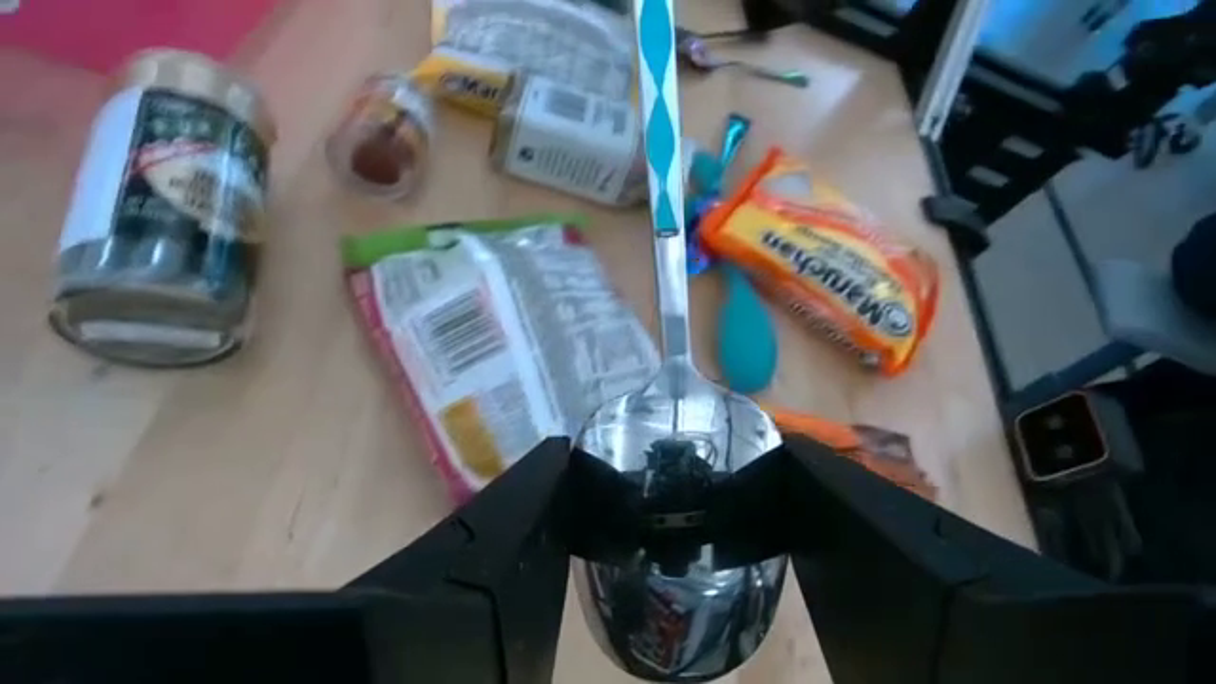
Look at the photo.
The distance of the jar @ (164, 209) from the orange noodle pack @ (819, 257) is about 29.6 centimetres.
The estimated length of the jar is 12.3 centimetres.
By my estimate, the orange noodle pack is 33.9 centimetres from the camera.
